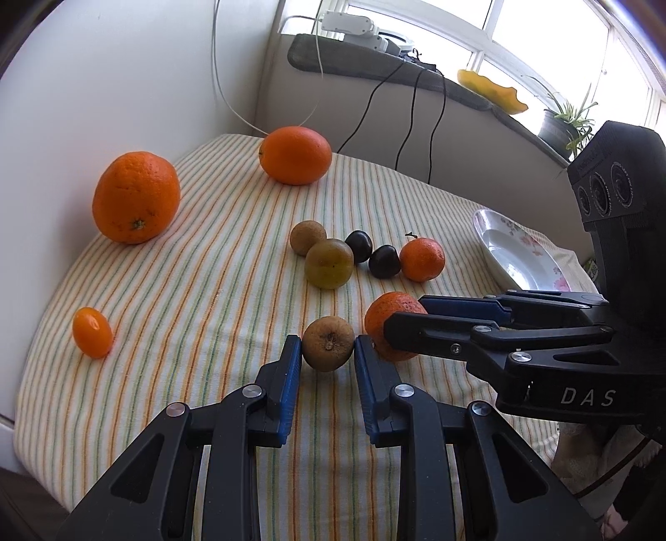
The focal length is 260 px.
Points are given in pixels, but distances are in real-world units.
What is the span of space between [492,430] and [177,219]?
0.756ft

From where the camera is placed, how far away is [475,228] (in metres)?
0.219

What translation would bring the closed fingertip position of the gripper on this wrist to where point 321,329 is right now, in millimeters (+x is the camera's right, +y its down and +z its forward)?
(-3, -11, -21)

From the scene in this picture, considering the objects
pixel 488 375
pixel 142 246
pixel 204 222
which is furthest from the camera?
pixel 204 222

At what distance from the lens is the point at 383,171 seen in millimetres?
324

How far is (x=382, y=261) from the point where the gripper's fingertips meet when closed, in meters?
0.077

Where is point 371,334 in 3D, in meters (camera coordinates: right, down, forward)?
(0.022, 0.029, 0.123)

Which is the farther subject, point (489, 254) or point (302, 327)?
point (489, 254)

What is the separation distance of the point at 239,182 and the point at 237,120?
0.741ft

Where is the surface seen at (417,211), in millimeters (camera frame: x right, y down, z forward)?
(102, -74, 274)

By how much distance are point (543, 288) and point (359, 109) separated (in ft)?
1.391

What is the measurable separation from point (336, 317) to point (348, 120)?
0.437 meters

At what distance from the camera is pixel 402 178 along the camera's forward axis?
0.329 meters

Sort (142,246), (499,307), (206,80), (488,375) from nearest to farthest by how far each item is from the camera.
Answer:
1. (488,375)
2. (499,307)
3. (142,246)
4. (206,80)

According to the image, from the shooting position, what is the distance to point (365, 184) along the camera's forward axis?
0.927 ft

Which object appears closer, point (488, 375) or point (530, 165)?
point (488, 375)

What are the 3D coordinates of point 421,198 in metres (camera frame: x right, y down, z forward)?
(0.120, -0.100, 0.303)

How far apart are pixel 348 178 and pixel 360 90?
0.248 m

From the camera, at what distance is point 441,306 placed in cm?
13.4

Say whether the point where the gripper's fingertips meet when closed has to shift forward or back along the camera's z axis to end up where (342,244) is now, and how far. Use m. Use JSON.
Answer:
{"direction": "forward", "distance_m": 0.026}

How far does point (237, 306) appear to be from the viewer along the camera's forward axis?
139 mm

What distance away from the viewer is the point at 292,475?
8.4 cm

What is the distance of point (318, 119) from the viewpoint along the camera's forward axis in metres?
0.422

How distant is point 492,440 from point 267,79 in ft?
1.852

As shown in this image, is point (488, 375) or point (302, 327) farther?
point (302, 327)

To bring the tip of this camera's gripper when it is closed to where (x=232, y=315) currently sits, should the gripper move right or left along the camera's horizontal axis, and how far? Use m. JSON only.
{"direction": "left", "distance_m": 0.053}

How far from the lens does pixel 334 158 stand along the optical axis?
319 mm
